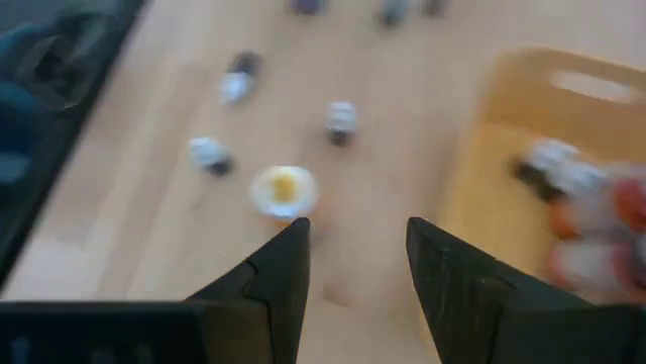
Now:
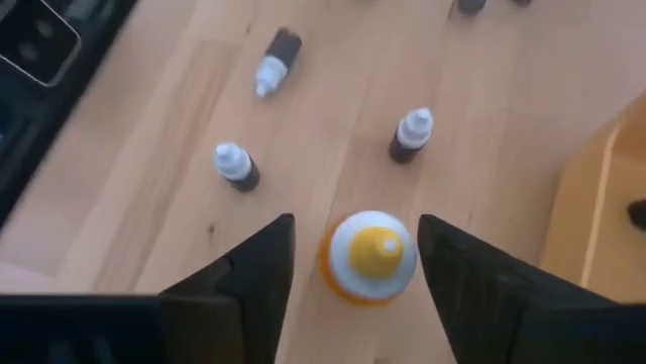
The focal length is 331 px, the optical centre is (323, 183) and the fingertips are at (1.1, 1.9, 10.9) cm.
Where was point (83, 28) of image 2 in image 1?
[86, 64]
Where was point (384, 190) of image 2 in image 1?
[327, 167]
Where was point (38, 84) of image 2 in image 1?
[57, 109]
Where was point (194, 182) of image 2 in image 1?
[182, 172]
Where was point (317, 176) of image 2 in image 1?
[277, 159]
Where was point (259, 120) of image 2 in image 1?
[233, 121]
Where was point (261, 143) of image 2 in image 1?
[235, 137]
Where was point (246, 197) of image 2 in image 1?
[223, 180]
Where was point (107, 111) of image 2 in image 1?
[112, 124]
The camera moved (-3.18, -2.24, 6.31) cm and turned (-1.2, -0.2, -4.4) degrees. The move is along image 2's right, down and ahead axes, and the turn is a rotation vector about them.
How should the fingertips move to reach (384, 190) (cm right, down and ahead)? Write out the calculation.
Match in image 1: (327, 167)
Lens distortion: small
With the camera's turn undone = (327, 167) rotated by (1.2, 0.2, 4.4) degrees = (330, 160)
Parallax in x = 330 − 384 = -54 px
Pixels from centre = 330 − 323 = 7 px
Depth = (focal length × move right − pixels from centre × move ahead) ÷ parallax = (331 × (-3.18) − 7 × 6.31) ÷ (-54) = (-1052.58 − 44.17) ÷ (-54) = -1096.75 ÷ (-54) = 20.3 cm
Right of the camera = (x − centre x) × depth ÷ focal length = (384 − 323) × 20.3 ÷ 331 = 3.7 cm
Down from the camera = (y − centre y) × depth ÷ focal length = (190 − 183) × 20.3 ÷ 331 = 0.4 cm
From the fingertips = (right, down, depth) − fingertips = (3.7, 0.4, 20.3) − (1.1, 1.9, 10.9) = (2.6, -1.5, 9.4) cm
Between the fingers? no
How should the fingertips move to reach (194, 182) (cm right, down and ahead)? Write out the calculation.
Match in image 1: (182, 172)
Lens distortion: small
With the camera's turn undone = (182, 172) rotated by (1.2, 0.2, 4.4) degrees = (185, 154)
Parallax in y = 154 − 182 = -28 px
Pixels from centre = 154 − 183 = -29 px
Depth = (focal length × move down − pixels from centre × move ahead) ÷ parallax = (331 × (-2.24) − (-29) × 6.31) ÷ (-28) = (-741.44 − (-182.99)) ÷ (-28) = -558.45 ÷ (-28) = 19.9 cm
Right of the camera = (x − centre x) × depth ÷ focal length = (194 − 323) × 19.9 ÷ 331 = -7.8 cm
Down from the camera = (y − centre y) × depth ÷ focal length = (182 − 183) × 19.9 ÷ 331 = -0.1 cm
From the fingertips = (right, down, depth) − fingertips = (-7.8, -0.1, 19.9) − (1.1, 1.9, 10.9) = (-8.9, -2.0, 9.0) cm
Between the fingers? no
